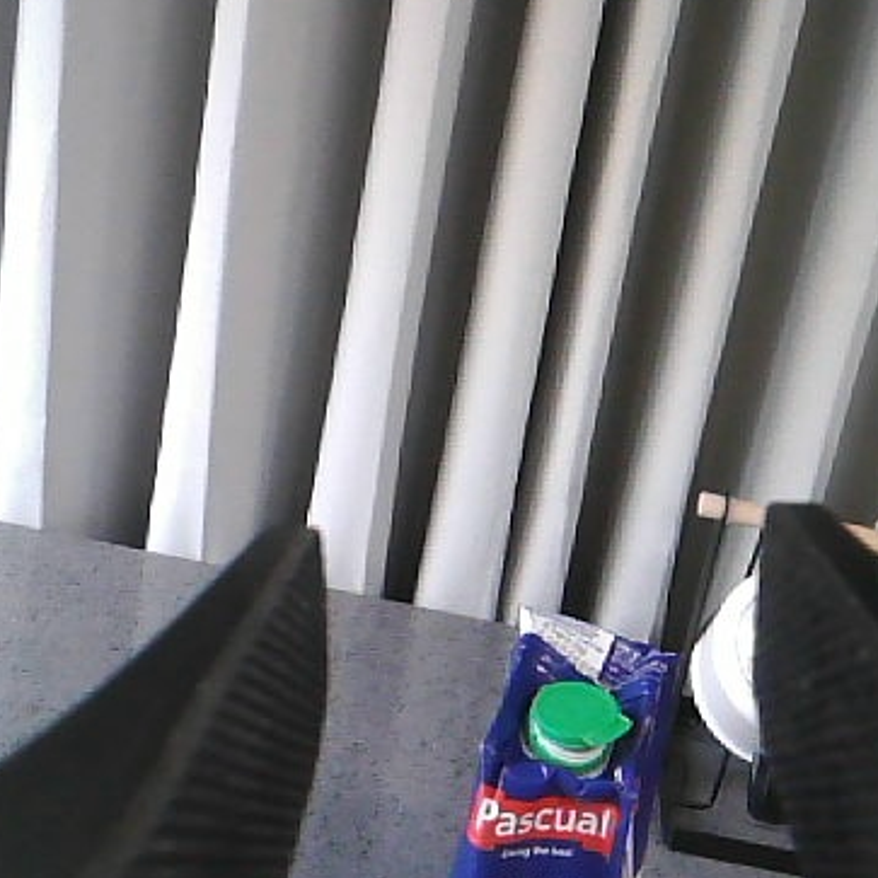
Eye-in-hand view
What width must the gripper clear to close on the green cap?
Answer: 1.2 in
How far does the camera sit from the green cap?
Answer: 16.1 in
